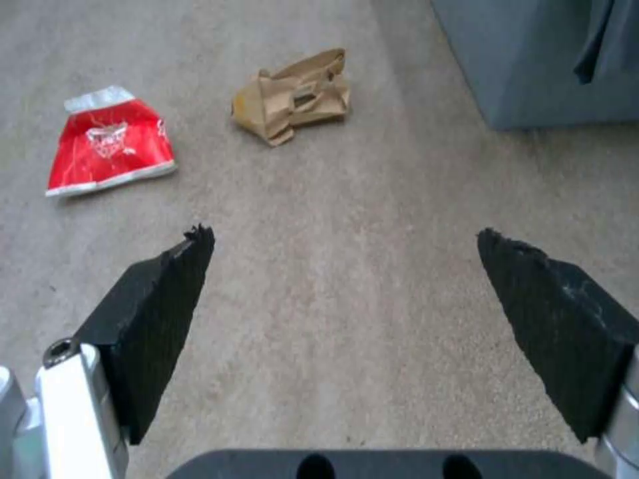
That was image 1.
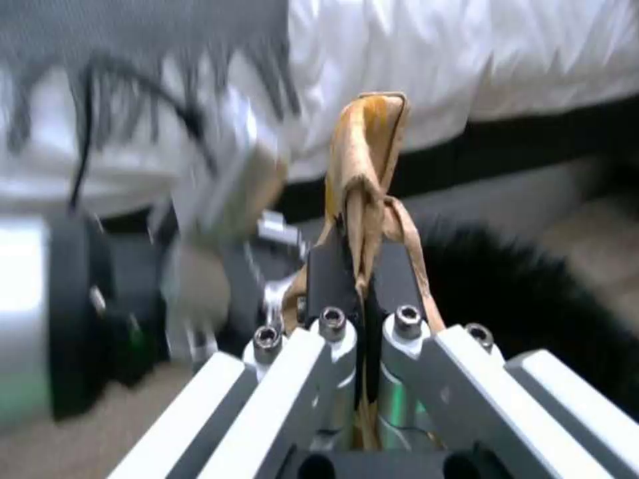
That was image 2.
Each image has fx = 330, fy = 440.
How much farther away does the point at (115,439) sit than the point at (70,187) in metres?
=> 0.111
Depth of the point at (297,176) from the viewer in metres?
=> 0.559
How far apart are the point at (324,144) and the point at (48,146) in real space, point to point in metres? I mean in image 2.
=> 0.376
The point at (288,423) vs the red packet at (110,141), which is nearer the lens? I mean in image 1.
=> point at (288,423)
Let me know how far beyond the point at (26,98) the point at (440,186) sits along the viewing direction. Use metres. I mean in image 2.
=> 0.331
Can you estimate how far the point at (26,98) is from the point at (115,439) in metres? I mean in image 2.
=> 0.411
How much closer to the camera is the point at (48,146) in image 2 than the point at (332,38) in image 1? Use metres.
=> 0.202
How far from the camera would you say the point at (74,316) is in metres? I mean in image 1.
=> 0.352
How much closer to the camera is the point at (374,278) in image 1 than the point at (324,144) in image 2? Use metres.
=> 0.175
